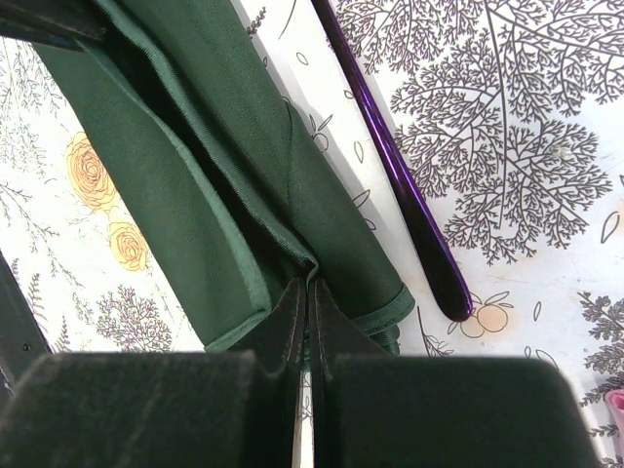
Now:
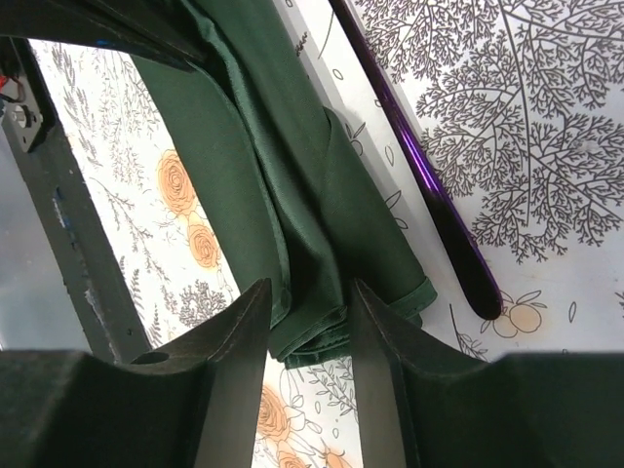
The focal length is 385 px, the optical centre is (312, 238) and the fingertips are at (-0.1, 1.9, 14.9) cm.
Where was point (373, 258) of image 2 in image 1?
[354, 269]
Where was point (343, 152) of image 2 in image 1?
[308, 150]
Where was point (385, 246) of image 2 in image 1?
[362, 254]
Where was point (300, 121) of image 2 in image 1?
[257, 115]
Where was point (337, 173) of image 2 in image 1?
[304, 173]
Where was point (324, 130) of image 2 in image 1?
[285, 124]
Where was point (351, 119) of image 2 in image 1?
[316, 110]
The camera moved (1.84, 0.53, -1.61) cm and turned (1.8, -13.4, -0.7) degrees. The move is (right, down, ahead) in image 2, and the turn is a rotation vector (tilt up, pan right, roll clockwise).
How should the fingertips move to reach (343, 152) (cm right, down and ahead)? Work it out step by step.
Match in image 1: (308, 150)
Lens distortion: small
Without the rotation = (308, 150) rotated by (-1.8, 13.4, 0.7) degrees = (400, 161)
Parallax in x = 400 − 343 = 57 px
Pixels from centre = 400 − 312 = 88 px
Depth = (focal length × move right − pixels from centre × move ahead) ÷ parallax = (385 × 1.84 − 88 × (-1.61)) ÷ 57 = (708.4 − (-141.68)) ÷ 57 = 850.08 ÷ 57 = 14.9 cm
Right of the camera = (x − centre x) × depth ÷ focal length = (343 − 312) × 14.9 ÷ 385 = 1.2 cm
Down from the camera = (y − centre y) × depth ÷ focal length = (152 − 238) × 14.9 ÷ 385 = -3.3 cm
Offset = (right, down, depth) − fingertips = (1.2, -3.3, 14.9) − (-0.1, 1.9, 14.9) = (1.3, -5.2, 0.0) cm
Between the fingers? no
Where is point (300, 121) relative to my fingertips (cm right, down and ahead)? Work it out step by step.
Match in image 1: (257, 115)
Lens distortion: small
Without the rotation = (257, 115) rotated by (-1.8, 13.4, 0.7) degrees = (349, 129)
Parallax in x = 349 − 300 = 49 px
Pixels from centre = 349 − 312 = 37 px
Depth = (focal length × move right − pixels from centre × move ahead) ÷ parallax = (385 × 1.84 − 37 × (-1.61)) ÷ 49 = (708.4 − (-59.57)) ÷ 49 = 767.97 ÷ 49 = 15.7 cm
Right of the camera = (x − centre x) × depth ÷ focal length = (300 − 312) × 15.7 ÷ 385 = -0.5 cm
Down from the camera = (y − centre y) × depth ÷ focal length = (121 − 238) × 15.7 ÷ 385 = -4.8 cm
Offset = (right, down, depth) − fingertips = (-0.5, -4.8, 15.7) − (-0.1, 1.9, 14.9) = (-0.4, -6.7, 0.8) cm
Between the fingers? no
